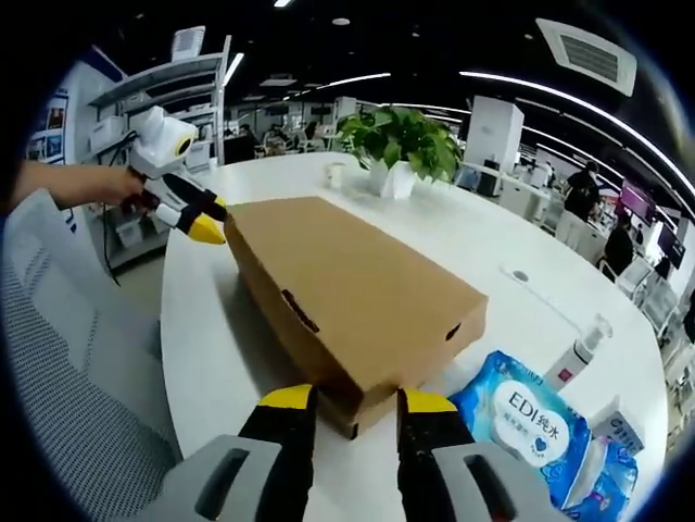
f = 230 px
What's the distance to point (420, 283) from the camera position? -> 16.6 centimeters
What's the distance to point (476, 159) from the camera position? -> 435.9 centimeters
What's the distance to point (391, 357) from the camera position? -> 10.6 centimeters
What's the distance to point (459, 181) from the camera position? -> 345.2 centimeters
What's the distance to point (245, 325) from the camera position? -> 24.9 centimeters
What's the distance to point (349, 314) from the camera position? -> 12.7 centimeters
